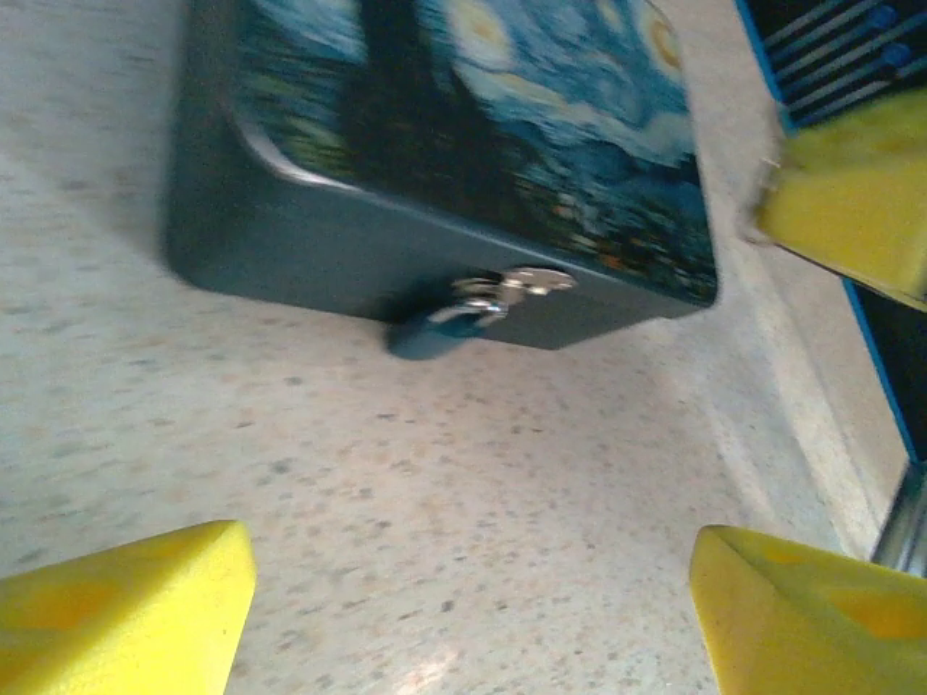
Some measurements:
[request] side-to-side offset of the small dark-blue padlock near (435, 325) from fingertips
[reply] Around 1.2 centimeters left.
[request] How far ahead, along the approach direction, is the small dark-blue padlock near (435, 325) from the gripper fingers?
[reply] Around 9.5 centimeters to go.
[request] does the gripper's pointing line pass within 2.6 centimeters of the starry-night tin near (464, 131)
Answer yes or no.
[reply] no
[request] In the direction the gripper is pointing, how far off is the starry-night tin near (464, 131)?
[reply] That'd be 7.8 centimeters.
